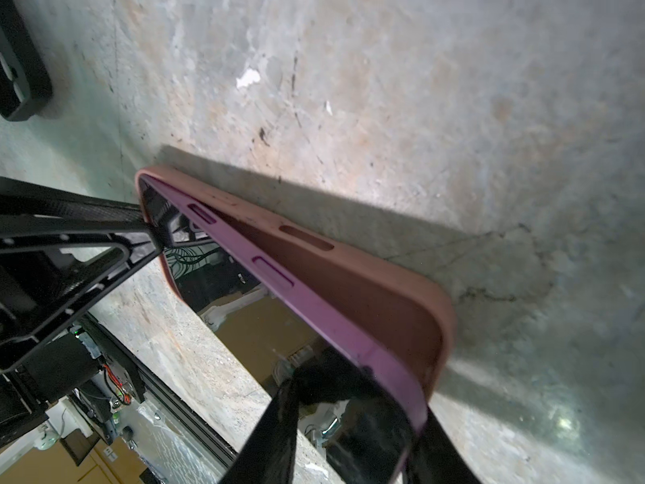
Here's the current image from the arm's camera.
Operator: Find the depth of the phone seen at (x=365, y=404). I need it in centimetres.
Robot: 6.5 centimeters
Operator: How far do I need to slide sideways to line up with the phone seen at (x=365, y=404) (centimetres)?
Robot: Right: 0.6 centimeters
